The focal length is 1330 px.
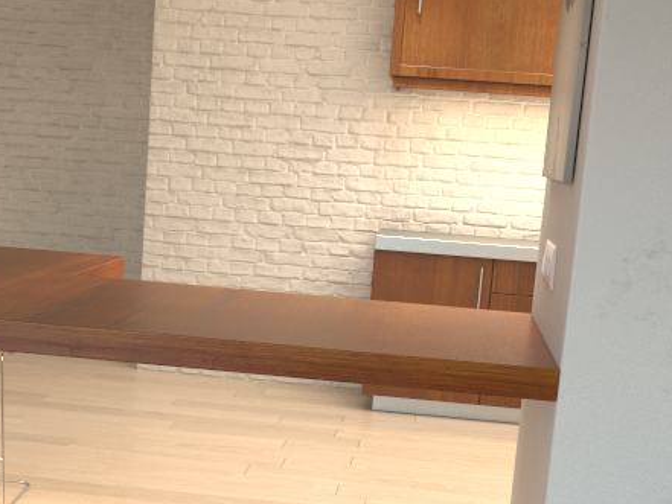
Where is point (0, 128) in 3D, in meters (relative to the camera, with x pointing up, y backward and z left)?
(0.83, -9.10, 2.28)

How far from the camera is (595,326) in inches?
114

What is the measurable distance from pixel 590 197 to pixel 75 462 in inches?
123

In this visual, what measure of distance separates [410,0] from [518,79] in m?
0.67

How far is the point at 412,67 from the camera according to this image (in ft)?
22.5

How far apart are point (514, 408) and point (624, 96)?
13.7 feet

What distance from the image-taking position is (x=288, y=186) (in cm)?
741

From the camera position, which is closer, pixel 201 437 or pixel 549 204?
pixel 549 204

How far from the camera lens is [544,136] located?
728 centimetres

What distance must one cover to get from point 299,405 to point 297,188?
1.26 m

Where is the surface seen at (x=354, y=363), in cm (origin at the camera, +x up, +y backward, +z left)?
(-25, -293, -4)

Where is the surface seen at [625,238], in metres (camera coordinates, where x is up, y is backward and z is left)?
(0.02, -2.87, -0.61)

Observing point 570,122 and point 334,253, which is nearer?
point 570,122

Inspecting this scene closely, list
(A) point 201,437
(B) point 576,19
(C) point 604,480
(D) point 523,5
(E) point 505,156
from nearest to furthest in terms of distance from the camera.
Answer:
(C) point 604,480 → (B) point 576,19 → (A) point 201,437 → (D) point 523,5 → (E) point 505,156

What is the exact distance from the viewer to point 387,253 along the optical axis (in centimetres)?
679

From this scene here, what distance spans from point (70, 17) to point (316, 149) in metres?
2.52

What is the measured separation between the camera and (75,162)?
908 cm

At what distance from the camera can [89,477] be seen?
5135 mm

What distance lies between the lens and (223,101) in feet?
24.3

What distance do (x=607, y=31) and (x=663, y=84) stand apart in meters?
0.16

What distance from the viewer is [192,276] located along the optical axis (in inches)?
295

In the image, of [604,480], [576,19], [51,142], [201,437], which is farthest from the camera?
[51,142]

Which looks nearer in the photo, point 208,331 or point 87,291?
point 208,331
